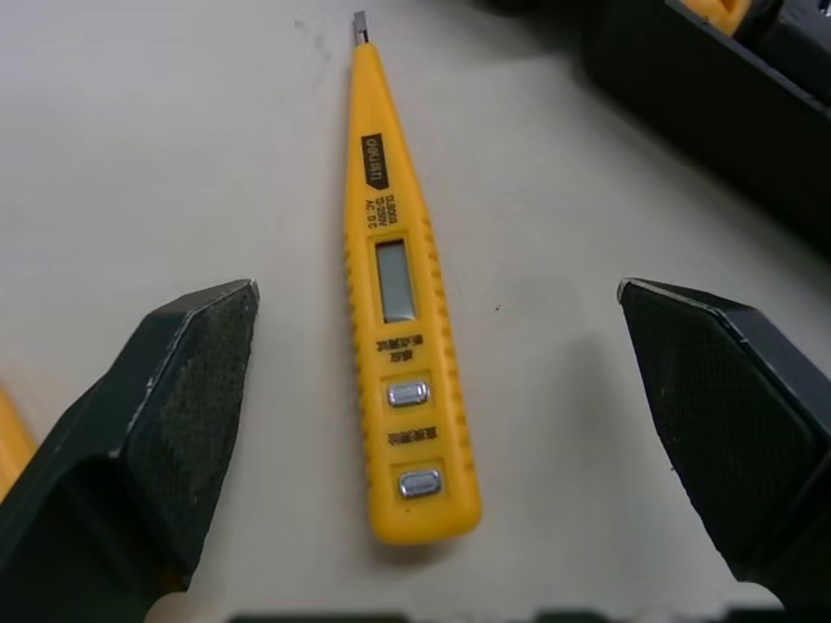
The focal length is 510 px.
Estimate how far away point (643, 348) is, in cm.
8.8
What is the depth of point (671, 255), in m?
0.12
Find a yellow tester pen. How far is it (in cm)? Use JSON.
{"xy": [396, 299], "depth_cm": 9.8}
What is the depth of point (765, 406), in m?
0.06
